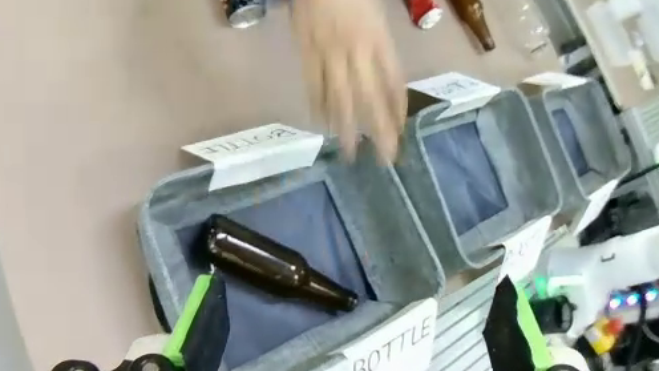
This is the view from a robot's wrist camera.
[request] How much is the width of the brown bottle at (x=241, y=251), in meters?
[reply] It measures about 0.052 m.
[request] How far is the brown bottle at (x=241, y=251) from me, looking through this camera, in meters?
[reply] Around 0.482 m.
